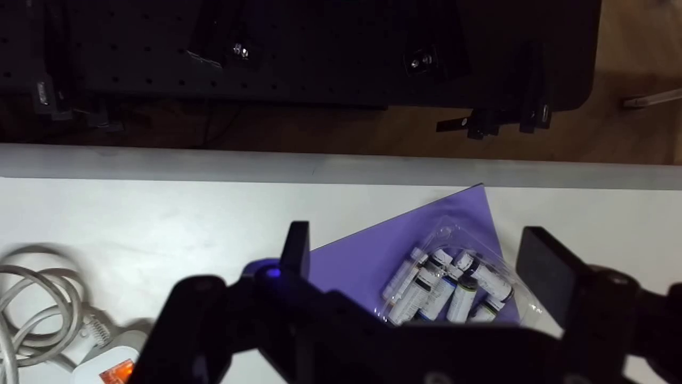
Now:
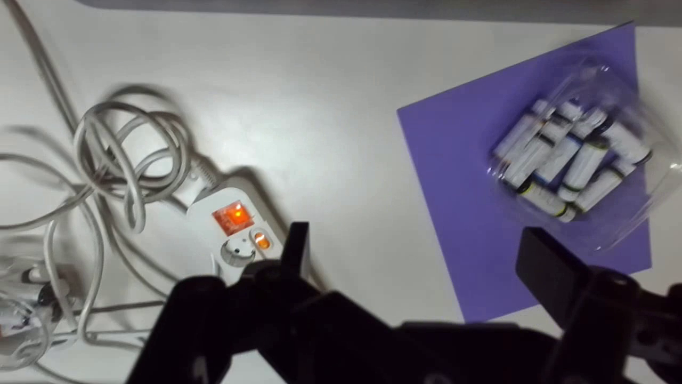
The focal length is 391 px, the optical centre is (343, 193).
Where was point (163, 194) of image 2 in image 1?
[49, 354]
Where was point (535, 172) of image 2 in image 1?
[419, 311]
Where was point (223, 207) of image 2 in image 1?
[112, 367]
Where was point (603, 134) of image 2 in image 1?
[472, 276]
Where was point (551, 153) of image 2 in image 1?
[431, 294]
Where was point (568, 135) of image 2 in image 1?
[443, 278]
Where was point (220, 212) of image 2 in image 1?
[109, 372]
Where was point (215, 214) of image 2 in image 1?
[103, 375]
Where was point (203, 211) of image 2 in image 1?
[90, 373]
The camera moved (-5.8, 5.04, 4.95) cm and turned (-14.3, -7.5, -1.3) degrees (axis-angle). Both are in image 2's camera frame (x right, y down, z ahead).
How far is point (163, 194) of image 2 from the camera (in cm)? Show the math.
Match in image 1: (49, 354)
Lens distortion: small
Corrected for the turn = (49, 354) rotated by (14.3, 7.5, 1.3) degrees = (135, 235)
Disparity in y = 235 − 194 = 41 px
Pixels from centre = 235 − 193 = 42 px
Depth = (focal length × move down − pixels from centre × move ahead) / disparity = (391 × 5.04 − 42 × 4.95) / 41 = (1970.64 − 207.9) / 41 = 1762.74 / 41 = 43.0 cm
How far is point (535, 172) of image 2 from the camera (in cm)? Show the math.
Match in image 1: (419, 311)
Lens distortion: small
Corrected for the turn = (419, 311) rotated by (14.3, 7.5, 1.3) degrees = (468, 214)
Disparity in x = 468 − 535 = -67 px
Pixels from centre = 468 − 343 = 125 px
Depth = (focal length × move right − pixels from centre × move ahead) / disparity = (391 × (-5.8) − 125 × 4.95) / (-67) = (-2267.8 − 618.75) / (-67) = -2886.55 / (-67) = 43.1 cm
